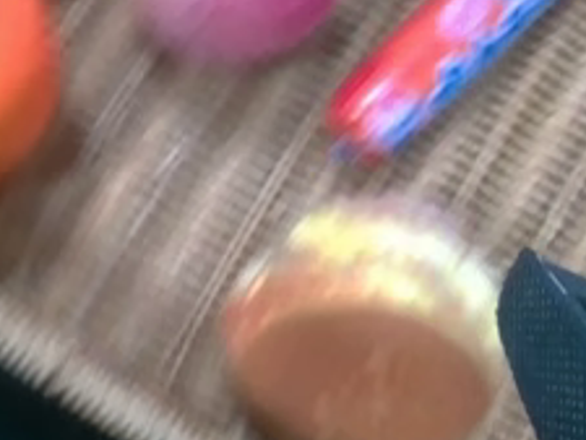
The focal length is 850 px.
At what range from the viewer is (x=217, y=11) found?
9.65 inches

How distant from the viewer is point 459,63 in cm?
28.7

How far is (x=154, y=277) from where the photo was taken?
278 mm

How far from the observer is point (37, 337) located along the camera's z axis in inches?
7.97

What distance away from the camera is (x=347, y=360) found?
8.97 inches

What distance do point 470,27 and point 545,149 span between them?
5.4 cm

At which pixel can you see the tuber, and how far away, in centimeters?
(368, 360), 22.7 centimeters

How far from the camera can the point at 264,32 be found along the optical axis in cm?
25.5

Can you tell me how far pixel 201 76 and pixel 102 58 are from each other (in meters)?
0.034

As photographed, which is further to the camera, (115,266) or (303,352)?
(115,266)

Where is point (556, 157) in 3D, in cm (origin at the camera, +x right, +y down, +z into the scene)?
(8.7, -2.0, 31.3)

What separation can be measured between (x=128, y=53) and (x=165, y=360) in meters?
0.105

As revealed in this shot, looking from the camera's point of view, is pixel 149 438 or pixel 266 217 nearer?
pixel 149 438

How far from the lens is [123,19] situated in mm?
292

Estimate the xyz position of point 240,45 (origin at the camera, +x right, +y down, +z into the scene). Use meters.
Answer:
(-0.017, -0.051, 0.258)

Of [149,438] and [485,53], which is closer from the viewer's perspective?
[149,438]

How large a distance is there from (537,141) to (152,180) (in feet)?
0.436

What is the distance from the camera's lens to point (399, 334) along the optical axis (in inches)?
8.71
